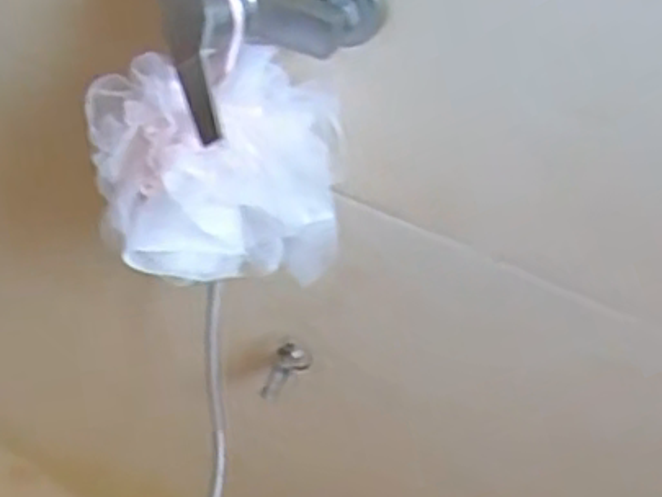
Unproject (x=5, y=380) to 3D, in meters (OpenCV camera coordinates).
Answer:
(-0.539, 0.218, 1.550)

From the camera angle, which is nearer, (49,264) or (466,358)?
(466,358)

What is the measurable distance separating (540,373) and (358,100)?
1.135ft

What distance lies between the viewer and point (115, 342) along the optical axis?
1.509 m

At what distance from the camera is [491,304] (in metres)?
0.941

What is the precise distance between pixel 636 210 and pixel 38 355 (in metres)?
1.008

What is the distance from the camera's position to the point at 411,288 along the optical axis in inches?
37.40

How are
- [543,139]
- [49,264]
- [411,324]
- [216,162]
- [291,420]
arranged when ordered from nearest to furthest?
1. [216,162]
2. [543,139]
3. [411,324]
4. [291,420]
5. [49,264]

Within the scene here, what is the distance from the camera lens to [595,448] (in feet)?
3.330

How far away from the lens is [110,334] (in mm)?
1502

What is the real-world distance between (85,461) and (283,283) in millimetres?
765

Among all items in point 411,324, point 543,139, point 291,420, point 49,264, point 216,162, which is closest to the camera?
point 216,162

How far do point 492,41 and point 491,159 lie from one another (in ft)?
0.364

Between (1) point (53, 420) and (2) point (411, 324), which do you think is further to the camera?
(1) point (53, 420)

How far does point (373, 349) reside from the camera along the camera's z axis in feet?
3.330

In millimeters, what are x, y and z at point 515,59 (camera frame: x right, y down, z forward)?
(146, -151, 804)

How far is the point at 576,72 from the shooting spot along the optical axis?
809 millimetres

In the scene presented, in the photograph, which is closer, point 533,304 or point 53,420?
point 533,304

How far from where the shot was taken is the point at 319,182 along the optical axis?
80.5 cm

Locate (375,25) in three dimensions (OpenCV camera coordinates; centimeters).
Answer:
(3.4, -17.7, 78.4)

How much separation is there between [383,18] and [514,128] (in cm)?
15.4

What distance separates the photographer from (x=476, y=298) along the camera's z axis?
37.02 inches

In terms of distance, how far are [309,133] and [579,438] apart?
44.9 cm
